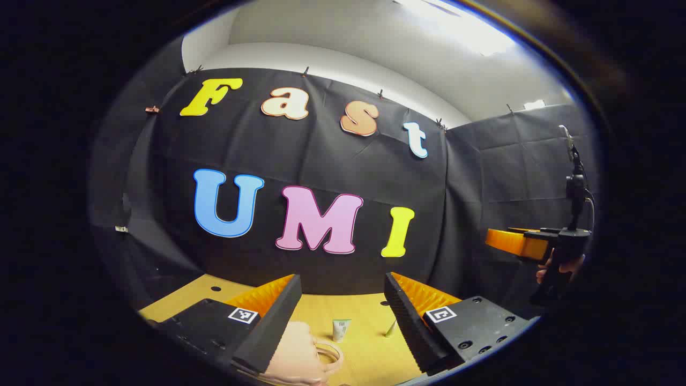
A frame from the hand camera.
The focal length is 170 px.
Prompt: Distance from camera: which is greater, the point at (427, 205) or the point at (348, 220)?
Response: point at (427, 205)

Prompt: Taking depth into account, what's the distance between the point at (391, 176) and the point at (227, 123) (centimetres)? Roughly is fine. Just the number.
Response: 86

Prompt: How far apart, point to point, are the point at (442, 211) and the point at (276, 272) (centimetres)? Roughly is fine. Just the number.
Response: 100

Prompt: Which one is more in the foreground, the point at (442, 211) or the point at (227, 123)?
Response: point at (227, 123)

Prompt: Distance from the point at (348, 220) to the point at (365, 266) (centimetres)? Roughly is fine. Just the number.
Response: 28

